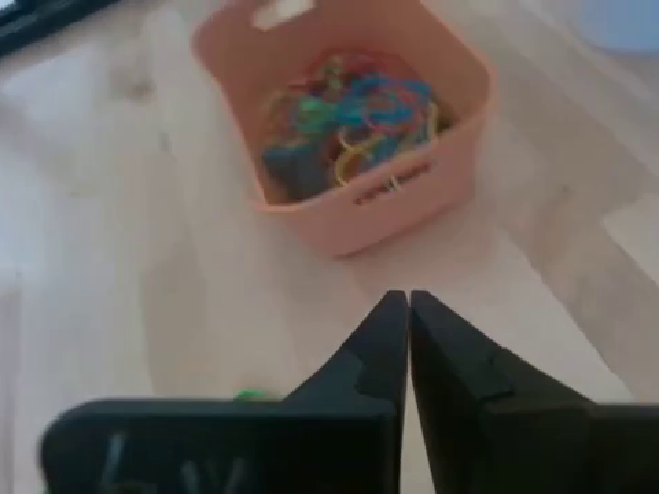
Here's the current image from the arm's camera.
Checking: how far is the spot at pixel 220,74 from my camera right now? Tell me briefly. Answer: The spot at pixel 220,74 is at a depth of 13.9 in.
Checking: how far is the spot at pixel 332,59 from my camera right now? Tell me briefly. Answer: The spot at pixel 332,59 is at a depth of 14.1 in.
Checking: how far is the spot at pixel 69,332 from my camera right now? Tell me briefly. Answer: The spot at pixel 69,332 is at a depth of 12.6 in.
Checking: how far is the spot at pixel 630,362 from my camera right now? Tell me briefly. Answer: The spot at pixel 630,362 is at a depth of 8.2 in.
